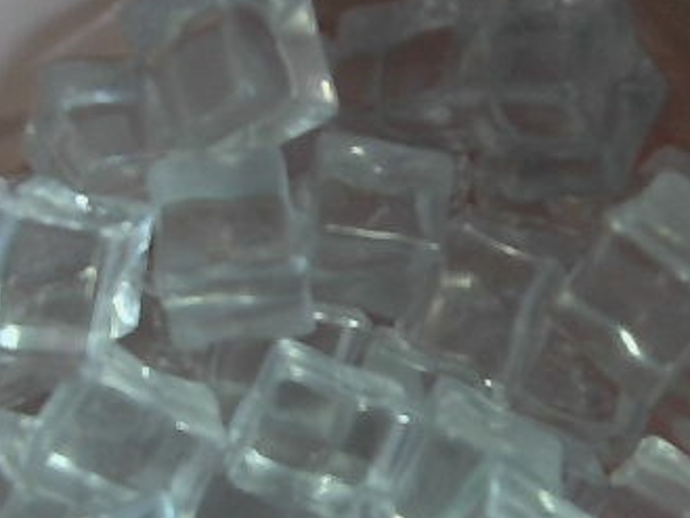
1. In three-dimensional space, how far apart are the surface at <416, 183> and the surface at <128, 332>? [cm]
5.0 cm
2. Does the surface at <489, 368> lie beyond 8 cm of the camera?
Yep
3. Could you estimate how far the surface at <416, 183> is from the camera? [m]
0.152 m
